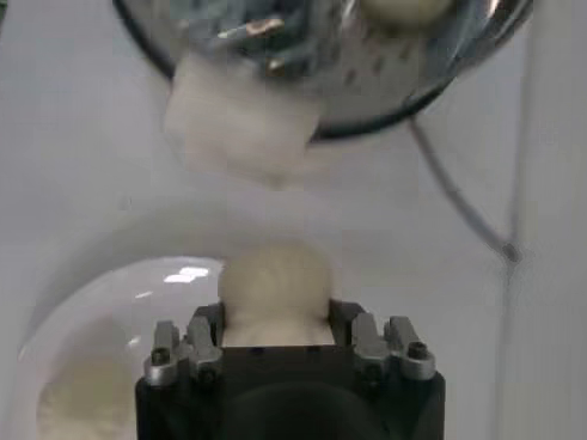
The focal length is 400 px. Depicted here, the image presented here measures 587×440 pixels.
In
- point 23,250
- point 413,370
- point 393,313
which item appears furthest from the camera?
point 393,313

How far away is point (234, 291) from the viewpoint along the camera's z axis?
0.230m

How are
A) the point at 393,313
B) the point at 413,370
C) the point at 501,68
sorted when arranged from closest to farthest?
the point at 413,370 < the point at 393,313 < the point at 501,68

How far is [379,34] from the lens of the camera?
12.07 inches

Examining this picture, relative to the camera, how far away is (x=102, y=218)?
1.285 ft

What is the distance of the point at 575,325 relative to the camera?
0.380m

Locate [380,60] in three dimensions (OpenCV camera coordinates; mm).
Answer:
(66, -121, 305)

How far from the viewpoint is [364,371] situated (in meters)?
0.152

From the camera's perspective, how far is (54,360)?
352 mm

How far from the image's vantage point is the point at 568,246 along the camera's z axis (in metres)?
0.407

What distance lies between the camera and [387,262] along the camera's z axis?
0.444 meters

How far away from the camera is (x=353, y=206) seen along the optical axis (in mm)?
445

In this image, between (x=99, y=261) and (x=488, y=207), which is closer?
(x=99, y=261)

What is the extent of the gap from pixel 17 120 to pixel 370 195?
0.380 m

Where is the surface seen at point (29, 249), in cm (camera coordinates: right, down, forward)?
(-26.1, 2.9, 37.4)

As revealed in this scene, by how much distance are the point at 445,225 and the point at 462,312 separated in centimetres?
9.9

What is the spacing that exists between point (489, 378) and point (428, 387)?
1.192 feet

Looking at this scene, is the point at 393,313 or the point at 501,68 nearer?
the point at 393,313

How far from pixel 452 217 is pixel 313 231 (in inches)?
6.47

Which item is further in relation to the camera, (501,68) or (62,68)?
(501,68)

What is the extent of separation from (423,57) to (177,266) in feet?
0.912

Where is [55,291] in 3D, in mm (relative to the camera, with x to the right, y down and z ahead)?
(-234, 70, 373)

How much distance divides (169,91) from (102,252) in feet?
0.605
